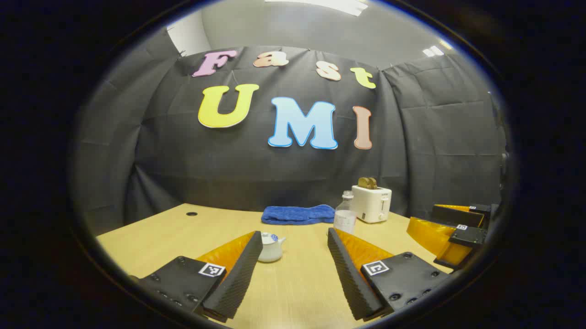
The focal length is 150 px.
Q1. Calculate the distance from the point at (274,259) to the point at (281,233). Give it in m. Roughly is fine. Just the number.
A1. 0.18

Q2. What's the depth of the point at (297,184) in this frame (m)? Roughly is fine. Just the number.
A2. 0.74

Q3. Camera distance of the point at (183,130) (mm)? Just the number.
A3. 633

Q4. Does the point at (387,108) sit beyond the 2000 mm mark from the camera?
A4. no

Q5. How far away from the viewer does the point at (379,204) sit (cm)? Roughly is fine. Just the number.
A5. 53

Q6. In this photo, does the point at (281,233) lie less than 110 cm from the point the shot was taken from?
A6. yes

